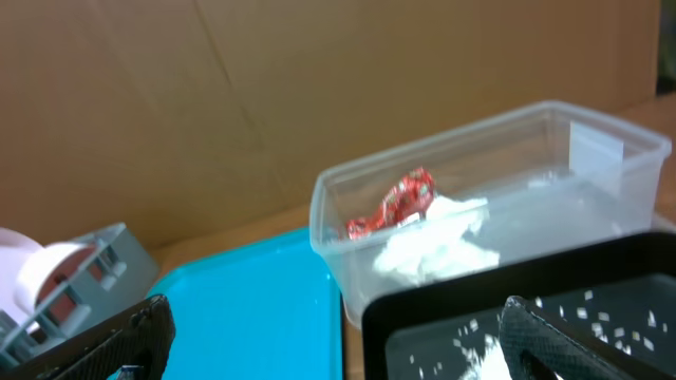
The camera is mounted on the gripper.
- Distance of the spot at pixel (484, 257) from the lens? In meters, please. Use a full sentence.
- The spot at pixel (484, 257) is at a depth of 0.324 m.
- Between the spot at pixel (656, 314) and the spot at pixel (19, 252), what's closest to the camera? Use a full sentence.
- In the comparison between the spot at pixel (656, 314) and the spot at pixel (19, 252), the closer to the camera is the spot at pixel (656, 314).
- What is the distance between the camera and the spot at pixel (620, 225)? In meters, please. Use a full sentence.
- Along the camera's viewing axis, the spot at pixel (620, 225) is 0.310 m out.
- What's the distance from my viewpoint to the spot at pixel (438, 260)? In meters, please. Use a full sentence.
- The spot at pixel (438, 260) sits 0.322 m from the camera.
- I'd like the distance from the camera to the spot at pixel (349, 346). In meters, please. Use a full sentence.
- The spot at pixel (349, 346) has a depth from the camera of 0.330 m.
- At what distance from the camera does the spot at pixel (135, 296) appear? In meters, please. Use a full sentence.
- In this image, the depth of the spot at pixel (135, 296) is roughly 0.528 m.
